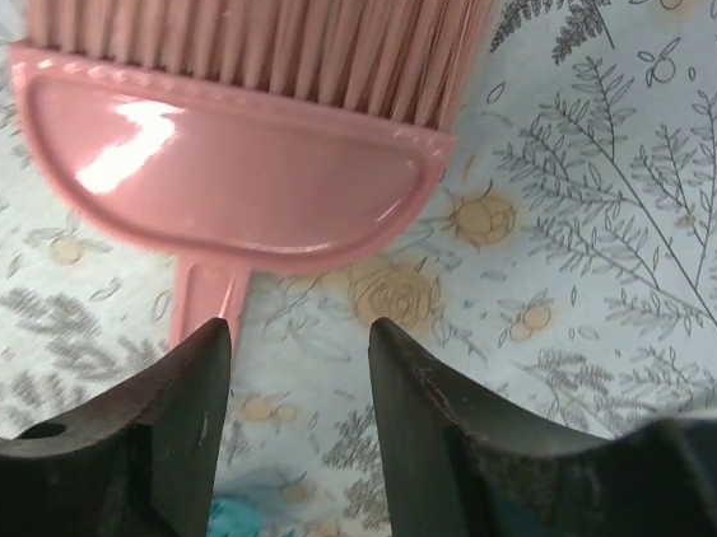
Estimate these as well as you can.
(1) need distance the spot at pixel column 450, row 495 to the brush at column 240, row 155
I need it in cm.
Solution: 11.7 centimeters
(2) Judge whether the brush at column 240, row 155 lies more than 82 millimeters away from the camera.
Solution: yes
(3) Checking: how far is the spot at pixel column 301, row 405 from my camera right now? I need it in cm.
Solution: About 20.7 centimeters from the camera.
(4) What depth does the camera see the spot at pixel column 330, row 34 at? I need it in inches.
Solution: The camera is 5.7 inches from the spot at pixel column 330, row 34.
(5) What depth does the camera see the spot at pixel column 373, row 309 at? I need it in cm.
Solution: The spot at pixel column 373, row 309 sits about 19.2 centimeters away.
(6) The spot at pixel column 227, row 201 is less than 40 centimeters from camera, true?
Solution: yes
